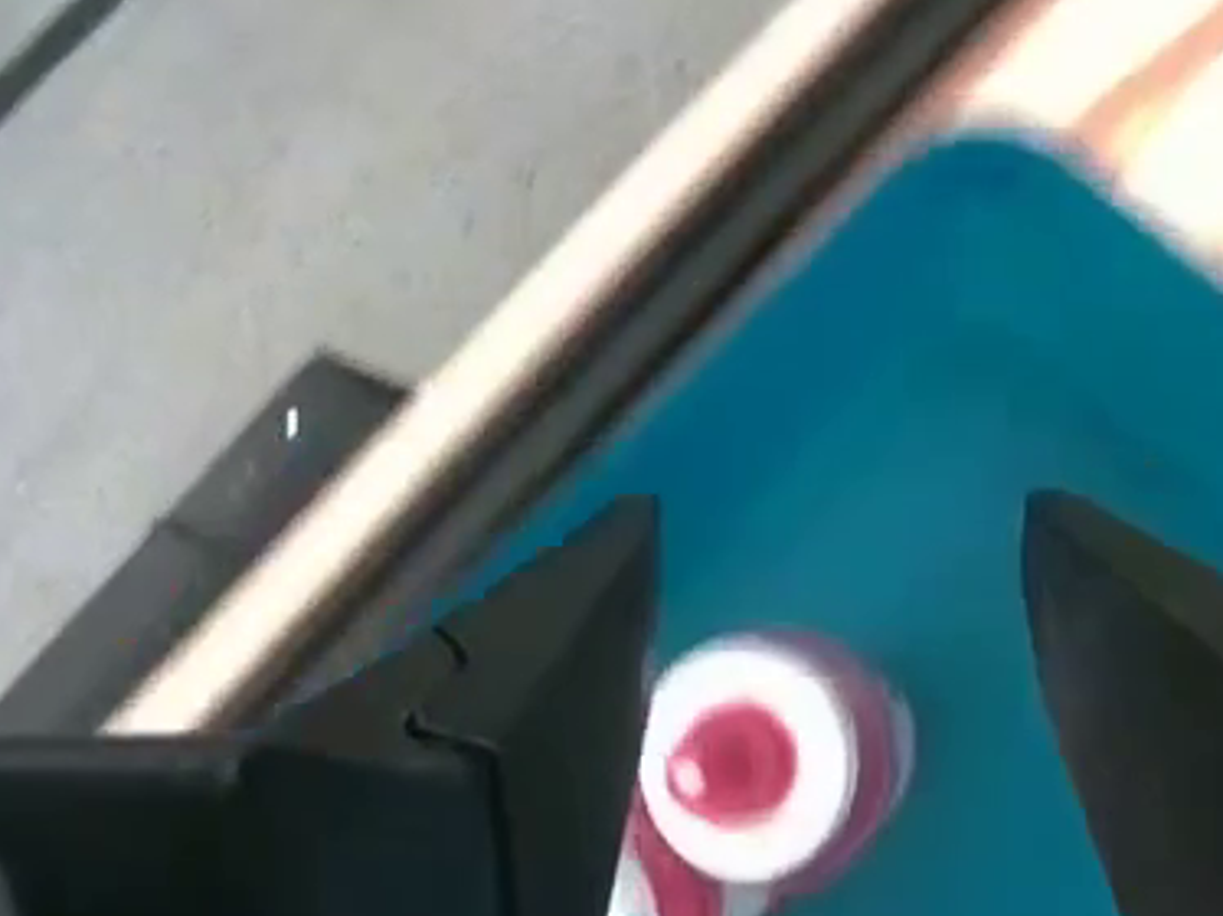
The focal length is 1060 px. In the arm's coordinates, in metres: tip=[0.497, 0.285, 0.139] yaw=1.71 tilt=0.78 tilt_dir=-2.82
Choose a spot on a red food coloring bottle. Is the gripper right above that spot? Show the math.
Red food coloring bottle: pixel (747, 757)
Going straight down, the gripper lands at: (914, 689)
Gap right in the image ≈ -0.017 m
Gap up in the image ≈ -0.019 m
Image right, in the arm's axes = (cos(yaw), sin(yaw)) = (cos(1.71), sin(1.71)) = (-0.139, 0.990)
Image up, in the arm's axes = (-sin(yaw), cos(yaw)) = (-0.990, -0.139)
Move = gap right × image right + gap up × image up = -0.017 × (-0.139, 0.990) + (-0.019) × (-0.990, -0.139) = (0.021, -0.014) m
Target = tip + move = (0.497, 0.285) + (0.021, -0.014) = (0.518, 0.271) m
Length of the move = √(0.021² + (-0.014)²) = 0.025 m
Lined up (within 0.02 m)? 0.025 ≥ 0.02, so no
